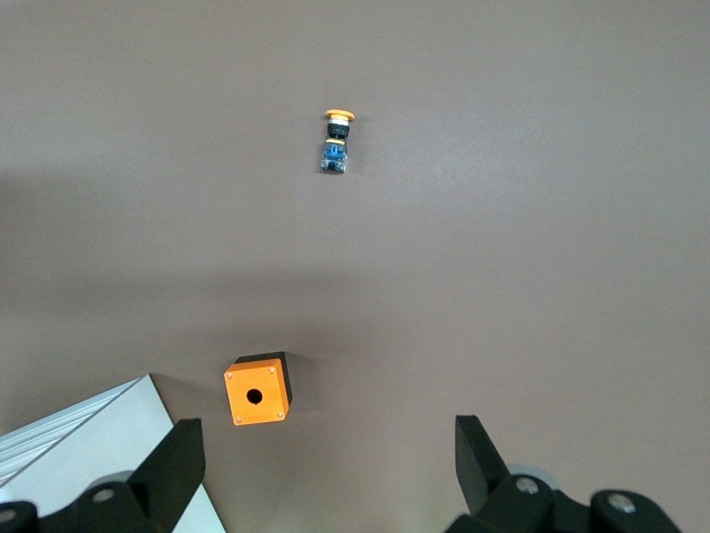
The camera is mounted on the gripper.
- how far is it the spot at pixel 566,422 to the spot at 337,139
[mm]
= 524
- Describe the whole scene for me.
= A plain grey-beige surface holds a boxy orange and black item with a dark hole in its face, and a small blue, black and white item with a yellow top. A white item with layered edges sits in the lower left corner. Two black gripper fingers reach in from the bottom of the view.
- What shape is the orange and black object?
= It is a boxy block with a square-looking face.
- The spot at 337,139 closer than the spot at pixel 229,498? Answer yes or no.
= yes
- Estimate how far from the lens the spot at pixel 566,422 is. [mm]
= 631
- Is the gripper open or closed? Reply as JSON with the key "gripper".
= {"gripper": "open"}
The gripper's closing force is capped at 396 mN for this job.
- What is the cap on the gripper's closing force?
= 396 mN
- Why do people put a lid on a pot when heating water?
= A lid traps heat and steam, so the water boils sooner.
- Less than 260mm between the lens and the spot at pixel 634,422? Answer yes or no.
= no
